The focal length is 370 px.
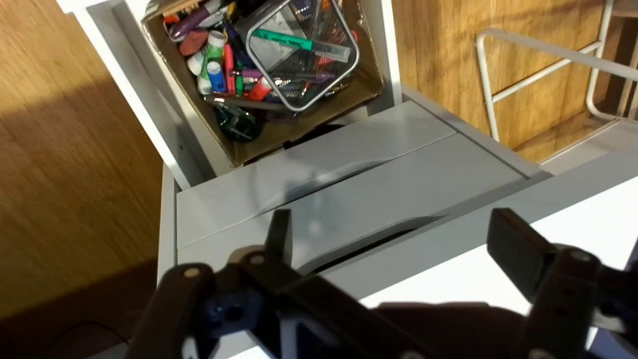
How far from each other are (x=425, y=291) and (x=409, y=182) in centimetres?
11.8

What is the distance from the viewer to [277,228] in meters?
0.137

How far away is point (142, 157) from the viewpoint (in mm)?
894

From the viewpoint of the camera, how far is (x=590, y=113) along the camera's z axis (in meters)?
1.308

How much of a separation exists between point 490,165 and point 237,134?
1.054ft

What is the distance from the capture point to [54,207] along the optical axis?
892 millimetres

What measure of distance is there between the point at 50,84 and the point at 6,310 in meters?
0.679

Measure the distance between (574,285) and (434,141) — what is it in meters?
0.320

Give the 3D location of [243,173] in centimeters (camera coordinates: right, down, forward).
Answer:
(-9.5, -0.9, 45.0)

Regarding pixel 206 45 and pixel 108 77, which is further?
pixel 108 77

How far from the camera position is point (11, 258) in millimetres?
925

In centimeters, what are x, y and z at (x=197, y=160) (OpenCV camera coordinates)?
(-18.7, -3.2, 55.4)

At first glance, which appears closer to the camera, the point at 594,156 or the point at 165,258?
the point at 165,258

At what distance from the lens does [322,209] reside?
0.358 m

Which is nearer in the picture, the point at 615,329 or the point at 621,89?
the point at 615,329

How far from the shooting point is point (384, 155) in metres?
0.404

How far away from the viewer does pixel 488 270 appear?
0.927ft

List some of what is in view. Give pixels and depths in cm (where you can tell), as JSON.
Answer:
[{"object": "wire mesh basket", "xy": [272, 84]}, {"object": "open drawer", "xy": [125, 85], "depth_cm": 38.3}, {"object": "green pen", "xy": [287, 40], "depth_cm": 41.6}]
